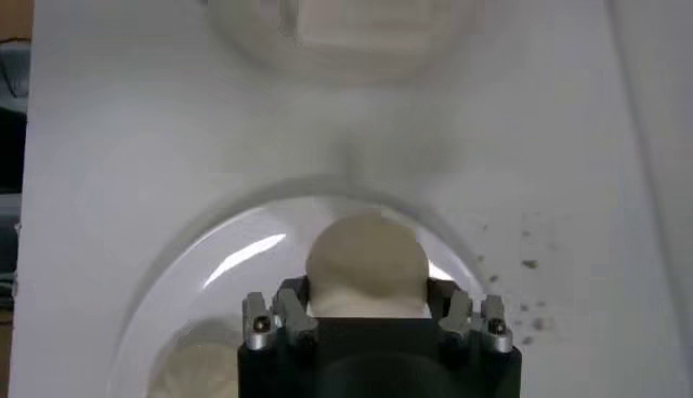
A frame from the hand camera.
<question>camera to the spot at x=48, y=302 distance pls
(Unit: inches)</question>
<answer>11.5 in</answer>
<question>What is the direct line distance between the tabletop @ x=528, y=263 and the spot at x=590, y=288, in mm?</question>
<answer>73 mm</answer>
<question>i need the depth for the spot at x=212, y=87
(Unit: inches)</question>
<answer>13.5 in</answer>
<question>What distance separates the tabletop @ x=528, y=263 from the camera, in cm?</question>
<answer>35.9 cm</answer>
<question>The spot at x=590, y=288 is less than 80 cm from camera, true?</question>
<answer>Yes</answer>
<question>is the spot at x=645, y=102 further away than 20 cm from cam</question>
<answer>Yes</answer>
